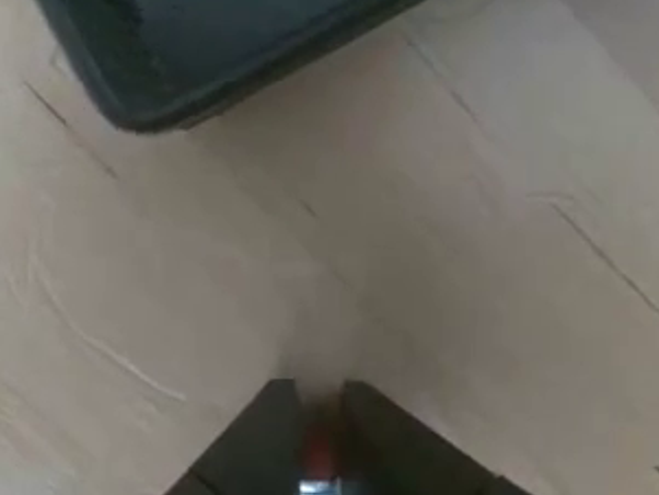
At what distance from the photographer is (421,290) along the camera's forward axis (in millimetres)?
106

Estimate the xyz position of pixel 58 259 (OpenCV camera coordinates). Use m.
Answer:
(-0.041, 0.002, 0.102)

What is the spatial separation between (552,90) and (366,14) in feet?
0.091

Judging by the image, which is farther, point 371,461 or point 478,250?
point 478,250

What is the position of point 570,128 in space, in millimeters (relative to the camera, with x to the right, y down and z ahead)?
(33, -16, 102)

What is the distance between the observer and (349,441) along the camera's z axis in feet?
0.292

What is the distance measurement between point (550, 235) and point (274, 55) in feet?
0.154

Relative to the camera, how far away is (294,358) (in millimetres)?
107

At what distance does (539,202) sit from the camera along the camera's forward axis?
104 millimetres

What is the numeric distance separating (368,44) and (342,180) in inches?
0.73

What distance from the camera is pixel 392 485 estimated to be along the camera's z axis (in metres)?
0.070

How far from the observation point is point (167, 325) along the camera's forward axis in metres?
0.105

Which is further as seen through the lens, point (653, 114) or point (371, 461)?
point (653, 114)

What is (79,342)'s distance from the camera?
105 mm

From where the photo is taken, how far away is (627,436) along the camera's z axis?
113 mm

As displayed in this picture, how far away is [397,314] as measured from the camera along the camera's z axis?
107 mm

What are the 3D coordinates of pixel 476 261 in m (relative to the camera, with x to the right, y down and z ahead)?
(0.021, 0.002, 0.105)

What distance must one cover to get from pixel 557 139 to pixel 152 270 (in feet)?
0.198

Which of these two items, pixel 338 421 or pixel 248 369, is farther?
pixel 248 369

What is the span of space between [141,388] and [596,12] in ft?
0.274

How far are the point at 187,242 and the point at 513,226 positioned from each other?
47 mm
